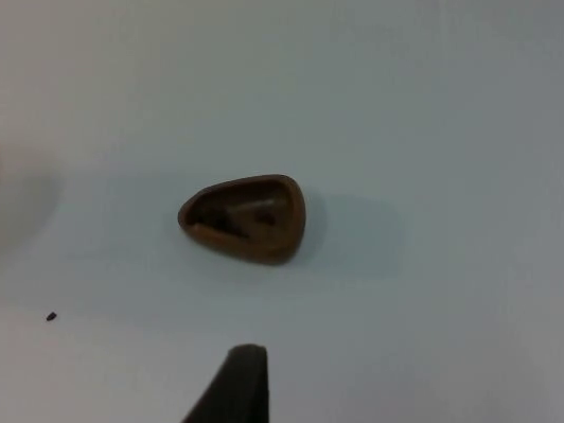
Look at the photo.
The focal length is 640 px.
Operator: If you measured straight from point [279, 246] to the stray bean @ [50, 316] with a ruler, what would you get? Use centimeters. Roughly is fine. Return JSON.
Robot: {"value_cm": 17}
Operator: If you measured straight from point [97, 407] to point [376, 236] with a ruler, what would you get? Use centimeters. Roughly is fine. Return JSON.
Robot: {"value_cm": 23}
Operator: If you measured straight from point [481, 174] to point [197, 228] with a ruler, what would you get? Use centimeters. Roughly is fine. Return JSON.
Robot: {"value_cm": 23}
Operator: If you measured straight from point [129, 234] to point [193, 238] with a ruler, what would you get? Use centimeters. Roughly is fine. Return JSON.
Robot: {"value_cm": 5}
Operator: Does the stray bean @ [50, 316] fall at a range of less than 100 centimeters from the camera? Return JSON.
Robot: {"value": true}
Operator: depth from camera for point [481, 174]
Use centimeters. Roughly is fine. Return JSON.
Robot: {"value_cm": 52}
